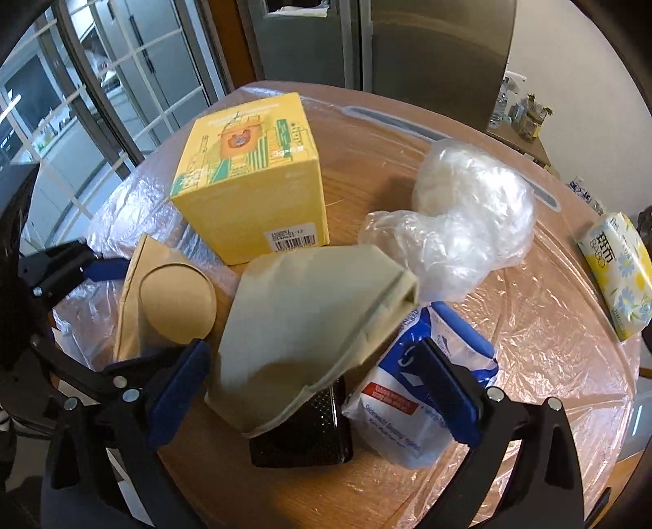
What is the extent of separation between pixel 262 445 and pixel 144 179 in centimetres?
30.6

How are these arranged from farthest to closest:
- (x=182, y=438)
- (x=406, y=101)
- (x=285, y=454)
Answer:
(x=406, y=101)
(x=182, y=438)
(x=285, y=454)

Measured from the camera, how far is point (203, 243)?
0.595ft

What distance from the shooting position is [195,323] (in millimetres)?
138

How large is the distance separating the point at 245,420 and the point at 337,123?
0.271 m

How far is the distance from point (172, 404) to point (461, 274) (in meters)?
0.125

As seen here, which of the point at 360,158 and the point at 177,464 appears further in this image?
the point at 360,158

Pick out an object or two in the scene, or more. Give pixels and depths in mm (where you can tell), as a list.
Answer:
- blue-and-white wrapper (412, 411): 87 mm
- steel fridge (408, 49)
- clear crumpled plastic bag (465, 220)
- yellow floral tissue pack (620, 273)
- yellow printed box (253, 183): 108 mm
- round wooden table (530, 346)

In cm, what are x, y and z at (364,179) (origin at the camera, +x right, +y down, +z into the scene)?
(4.2, -7.8, 19.2)

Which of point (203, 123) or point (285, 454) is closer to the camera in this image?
point (285, 454)

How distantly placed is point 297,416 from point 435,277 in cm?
9.0

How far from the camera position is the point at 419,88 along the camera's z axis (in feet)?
1.982

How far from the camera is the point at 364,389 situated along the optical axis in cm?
10.0

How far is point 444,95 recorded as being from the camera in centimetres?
58.4

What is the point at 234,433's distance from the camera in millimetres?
122

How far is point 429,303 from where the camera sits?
11.1cm

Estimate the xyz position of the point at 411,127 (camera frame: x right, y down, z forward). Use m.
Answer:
(0.105, -0.158, 0.223)

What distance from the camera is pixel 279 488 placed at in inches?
4.11
